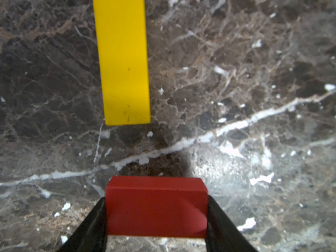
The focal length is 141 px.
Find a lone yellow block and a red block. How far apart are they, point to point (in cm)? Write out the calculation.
Lone yellow block: pixel (124, 65), depth ≈ 8.6 cm
Red block: pixel (156, 207), depth ≈ 8.2 cm
Gap across the image ≈ 8.1 cm
Depth gap = 8.6 - 8.2 = 0.4 cm
Total distance = sqrt(gap across the image^2 + depth gap^2) = sqrt(8.1^2 + 0.4^2) = 8.1 cm
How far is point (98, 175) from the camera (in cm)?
11.3
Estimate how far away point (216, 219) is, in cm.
7.3
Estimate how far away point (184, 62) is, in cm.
9.9
